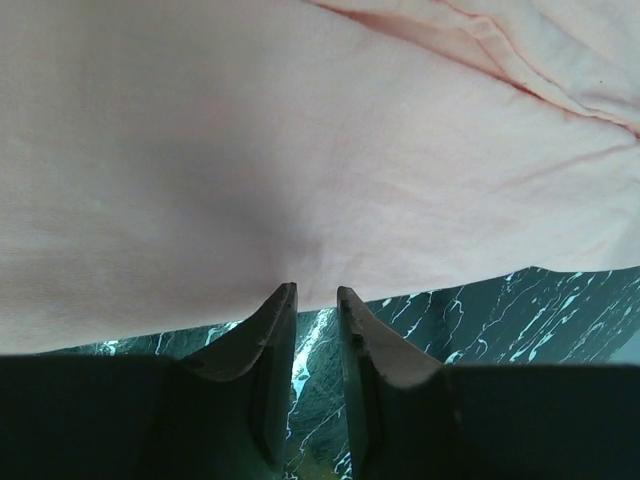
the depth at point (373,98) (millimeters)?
138 millimeters, roughly.
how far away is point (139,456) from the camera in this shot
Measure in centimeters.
Approximately 3.5 centimeters.
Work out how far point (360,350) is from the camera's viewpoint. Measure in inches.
3.5 inches or so.
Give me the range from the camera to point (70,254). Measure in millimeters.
That's 116 millimeters.
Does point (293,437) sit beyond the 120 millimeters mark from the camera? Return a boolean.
True
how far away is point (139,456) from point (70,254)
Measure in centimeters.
They're about 10.1 centimeters apart.
